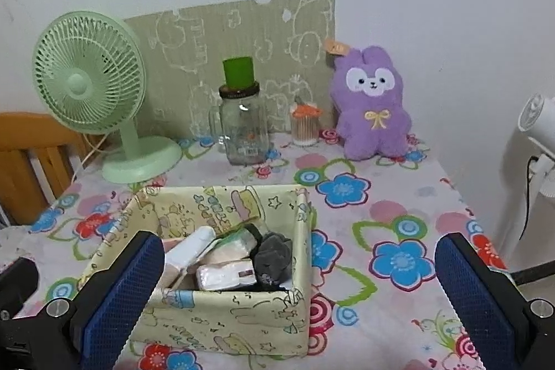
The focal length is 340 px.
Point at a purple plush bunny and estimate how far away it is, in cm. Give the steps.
Position in the image: (367, 83)
Endpoints: (338, 109), (402, 98)
Size in the image = √((402 − 338)² + (109 − 98)²) = 65 px
True size ≈ 11.8 cm
Distance from the camera = focal length × true size ÷ size in the image = 340 × 11.8 ÷ 65 = 61.7 cm
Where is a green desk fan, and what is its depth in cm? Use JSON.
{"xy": [87, 56], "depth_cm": 43.3}
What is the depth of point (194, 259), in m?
0.288
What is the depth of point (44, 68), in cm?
43.6
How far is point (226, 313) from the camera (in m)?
0.236
